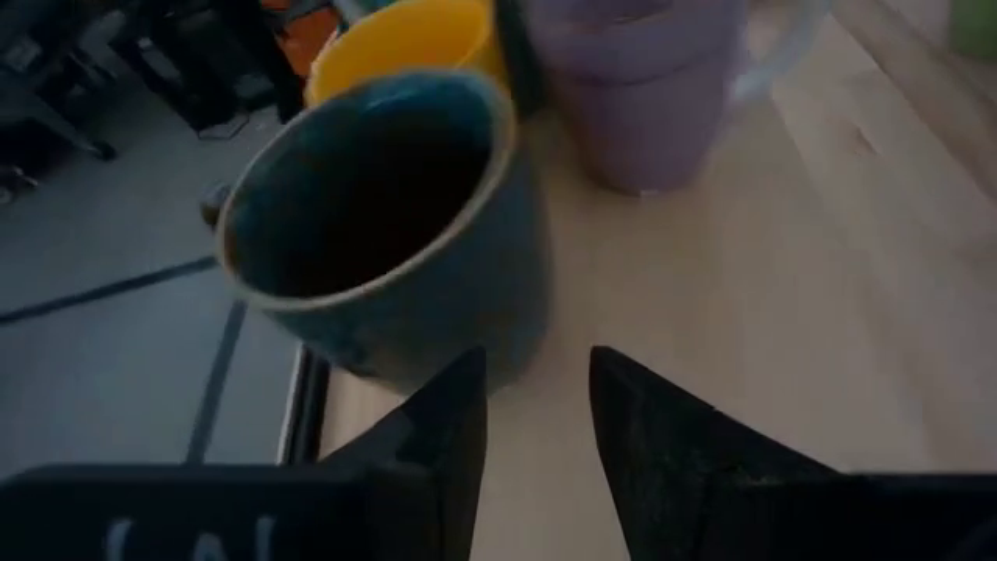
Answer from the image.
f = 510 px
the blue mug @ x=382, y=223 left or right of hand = left
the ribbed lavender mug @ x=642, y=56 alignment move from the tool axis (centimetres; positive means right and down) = [4.1, -7.1]
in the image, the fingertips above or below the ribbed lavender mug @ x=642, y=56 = below
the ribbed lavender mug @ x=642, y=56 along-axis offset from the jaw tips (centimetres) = 10.4
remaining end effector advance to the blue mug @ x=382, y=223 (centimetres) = 9.8
